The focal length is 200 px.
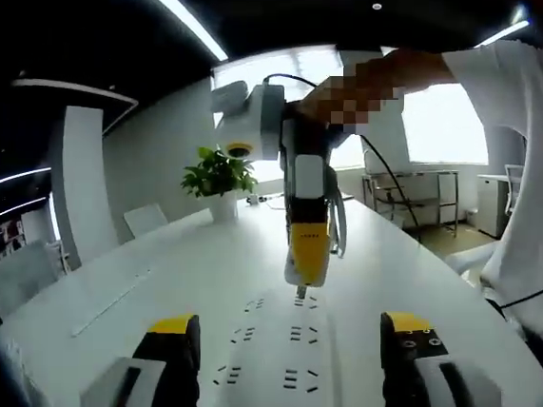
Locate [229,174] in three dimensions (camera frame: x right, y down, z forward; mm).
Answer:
(-184, -129, 865)

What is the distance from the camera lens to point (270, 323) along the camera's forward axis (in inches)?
6.15

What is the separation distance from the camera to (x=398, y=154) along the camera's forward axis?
2.002 metres

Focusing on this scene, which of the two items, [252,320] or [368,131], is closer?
[252,320]

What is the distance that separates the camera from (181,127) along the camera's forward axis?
2407 millimetres

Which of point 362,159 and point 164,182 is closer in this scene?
point 362,159

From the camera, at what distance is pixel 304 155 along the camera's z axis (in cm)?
14.0

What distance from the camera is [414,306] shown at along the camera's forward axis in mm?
150

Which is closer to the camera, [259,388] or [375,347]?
[259,388]

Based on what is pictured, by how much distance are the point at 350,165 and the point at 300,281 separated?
228.3 cm

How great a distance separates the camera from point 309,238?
13.9cm

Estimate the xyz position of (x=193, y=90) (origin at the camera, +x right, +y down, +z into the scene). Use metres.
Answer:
(-1.093, -1.576, 2.317)

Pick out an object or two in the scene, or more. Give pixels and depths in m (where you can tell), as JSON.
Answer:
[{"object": "potted plant", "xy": [218, 179], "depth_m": 0.870}, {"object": "white shirt", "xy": [533, 193]}, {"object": "white power strip", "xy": [277, 364], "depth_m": 0.108}]

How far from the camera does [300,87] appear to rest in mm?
2172

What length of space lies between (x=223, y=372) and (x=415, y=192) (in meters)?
2.495

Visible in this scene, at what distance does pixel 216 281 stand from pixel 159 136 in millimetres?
2867

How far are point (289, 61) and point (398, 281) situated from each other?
275.4 centimetres

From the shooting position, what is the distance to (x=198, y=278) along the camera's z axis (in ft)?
1.109
